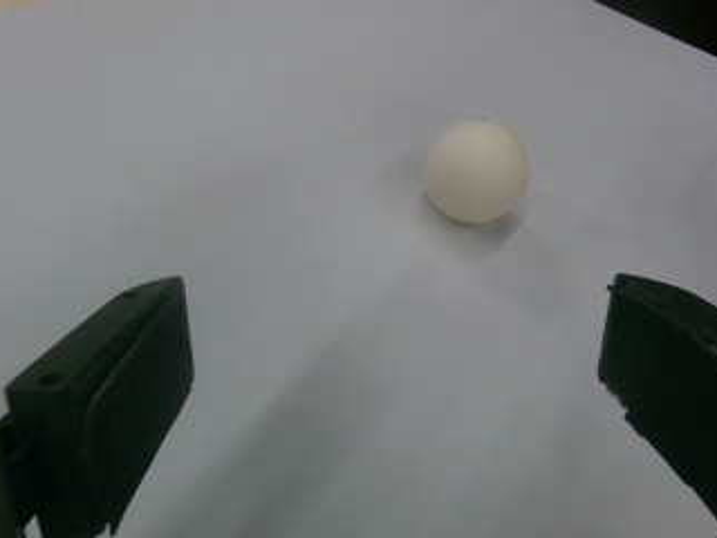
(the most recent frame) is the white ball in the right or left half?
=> right
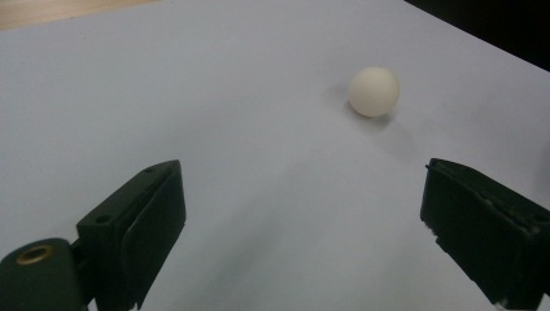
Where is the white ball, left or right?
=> right
